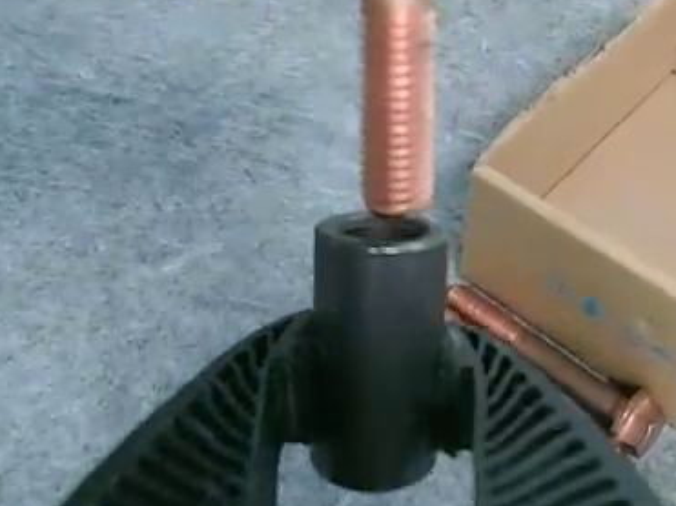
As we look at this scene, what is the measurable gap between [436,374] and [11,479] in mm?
165

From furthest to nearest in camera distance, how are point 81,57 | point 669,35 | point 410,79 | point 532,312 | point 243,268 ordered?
point 81,57 > point 669,35 > point 243,268 > point 532,312 > point 410,79

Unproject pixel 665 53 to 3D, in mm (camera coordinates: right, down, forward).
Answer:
(132, -80, 316)

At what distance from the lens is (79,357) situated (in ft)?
0.862

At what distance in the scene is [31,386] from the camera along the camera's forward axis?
258mm

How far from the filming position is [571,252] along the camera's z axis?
0.222 m

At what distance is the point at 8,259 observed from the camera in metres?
0.289

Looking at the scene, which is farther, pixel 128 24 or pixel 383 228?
pixel 128 24

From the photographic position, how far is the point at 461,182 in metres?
0.303

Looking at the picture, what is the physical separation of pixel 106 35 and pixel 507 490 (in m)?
0.324

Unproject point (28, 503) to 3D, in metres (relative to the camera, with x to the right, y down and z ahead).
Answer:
(-0.081, 0.066, 0.235)

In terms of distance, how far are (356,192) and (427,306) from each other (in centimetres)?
19.0

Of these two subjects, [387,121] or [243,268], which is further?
[243,268]

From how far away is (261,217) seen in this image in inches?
11.63

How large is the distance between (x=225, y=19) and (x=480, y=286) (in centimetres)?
18.7

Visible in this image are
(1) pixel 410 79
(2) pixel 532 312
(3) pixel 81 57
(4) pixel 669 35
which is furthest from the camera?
(3) pixel 81 57

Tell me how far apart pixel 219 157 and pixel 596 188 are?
0.142m

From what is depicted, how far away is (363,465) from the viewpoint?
118mm

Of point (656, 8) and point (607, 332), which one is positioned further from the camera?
point (656, 8)

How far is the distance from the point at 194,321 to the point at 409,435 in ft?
0.530

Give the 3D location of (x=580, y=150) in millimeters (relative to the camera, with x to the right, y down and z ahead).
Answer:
(89, -38, 295)

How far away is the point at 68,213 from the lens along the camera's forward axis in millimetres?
300

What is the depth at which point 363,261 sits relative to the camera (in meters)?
0.110
